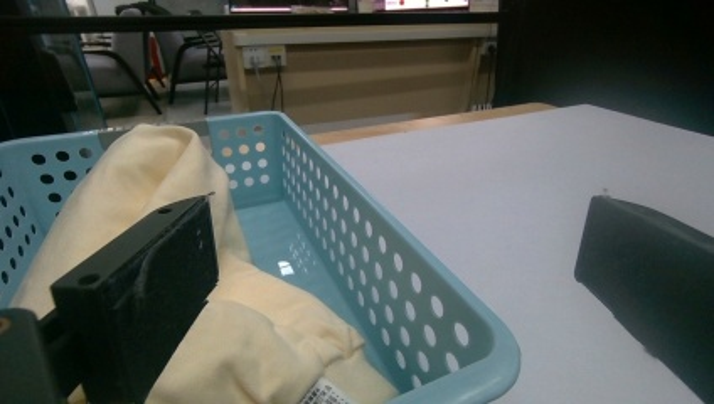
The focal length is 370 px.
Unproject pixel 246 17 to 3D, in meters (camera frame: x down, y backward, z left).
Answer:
(-0.535, -1.054, 0.320)

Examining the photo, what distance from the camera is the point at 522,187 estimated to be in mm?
390

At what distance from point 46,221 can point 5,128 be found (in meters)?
1.10

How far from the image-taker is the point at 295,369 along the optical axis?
14.1 centimetres

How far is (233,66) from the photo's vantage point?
5.276 feet

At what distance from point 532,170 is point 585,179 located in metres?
0.06

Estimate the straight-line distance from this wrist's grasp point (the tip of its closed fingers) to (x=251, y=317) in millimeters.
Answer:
80

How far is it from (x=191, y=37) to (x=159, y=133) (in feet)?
11.24

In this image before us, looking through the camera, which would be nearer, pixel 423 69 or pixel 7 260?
pixel 7 260

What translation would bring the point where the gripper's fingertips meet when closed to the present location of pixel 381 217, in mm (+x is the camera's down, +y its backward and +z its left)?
(6, -65, -2)

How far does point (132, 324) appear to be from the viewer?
0.06 m

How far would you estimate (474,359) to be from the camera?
127 millimetres

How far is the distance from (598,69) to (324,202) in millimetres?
1165

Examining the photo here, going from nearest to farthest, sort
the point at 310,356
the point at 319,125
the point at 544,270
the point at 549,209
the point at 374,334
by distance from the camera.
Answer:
1. the point at 310,356
2. the point at 374,334
3. the point at 544,270
4. the point at 549,209
5. the point at 319,125

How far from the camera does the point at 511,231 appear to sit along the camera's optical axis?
31.8 centimetres

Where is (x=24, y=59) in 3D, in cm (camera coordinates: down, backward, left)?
(-40.1, -102.3, 93.6)

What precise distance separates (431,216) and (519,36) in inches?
55.92

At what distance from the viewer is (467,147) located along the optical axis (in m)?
0.49

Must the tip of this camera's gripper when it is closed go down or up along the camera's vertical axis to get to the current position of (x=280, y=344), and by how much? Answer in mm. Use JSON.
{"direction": "down", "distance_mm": 55}

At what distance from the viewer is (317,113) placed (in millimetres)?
1698

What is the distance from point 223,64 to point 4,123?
211.8cm

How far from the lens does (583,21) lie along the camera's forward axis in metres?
1.11

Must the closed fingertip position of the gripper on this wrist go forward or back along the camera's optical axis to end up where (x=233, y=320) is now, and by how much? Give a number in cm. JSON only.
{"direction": "forward", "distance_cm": 3.5}

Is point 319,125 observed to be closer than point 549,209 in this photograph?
No

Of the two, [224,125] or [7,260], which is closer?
[7,260]

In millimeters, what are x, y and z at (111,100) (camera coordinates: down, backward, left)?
(-962, -3416, 2308)

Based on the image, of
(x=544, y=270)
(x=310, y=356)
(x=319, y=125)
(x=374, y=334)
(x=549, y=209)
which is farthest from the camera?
(x=319, y=125)
